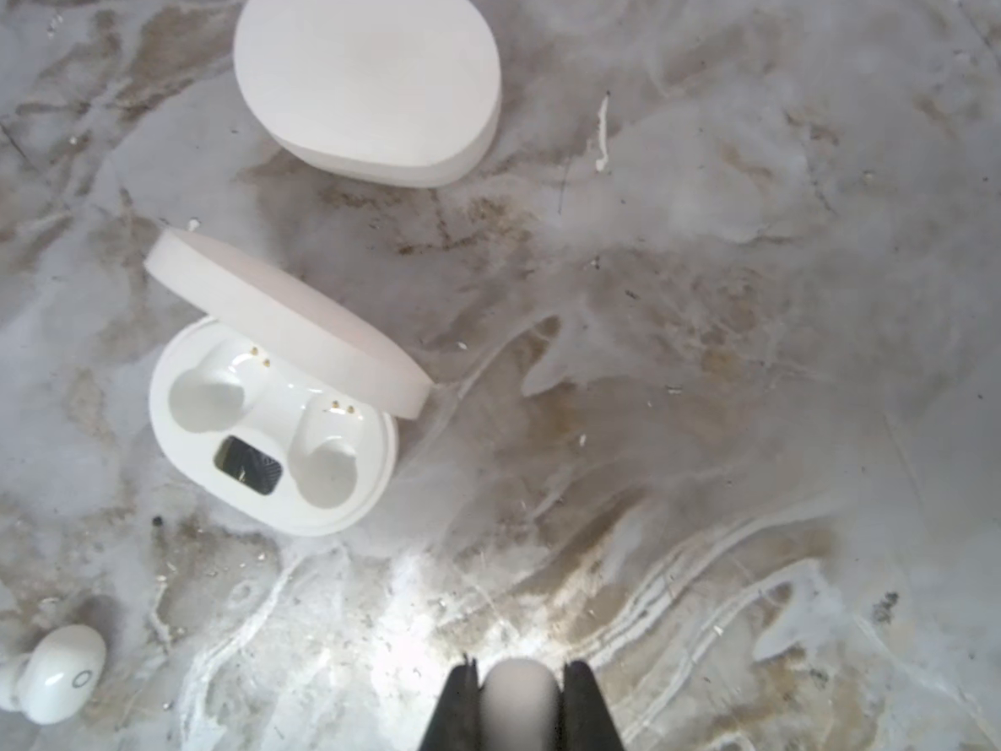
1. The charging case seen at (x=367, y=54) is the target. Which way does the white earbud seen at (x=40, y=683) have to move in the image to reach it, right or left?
Right.
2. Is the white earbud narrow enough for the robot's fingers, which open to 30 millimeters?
Yes.
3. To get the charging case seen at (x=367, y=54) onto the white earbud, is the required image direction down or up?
Down.
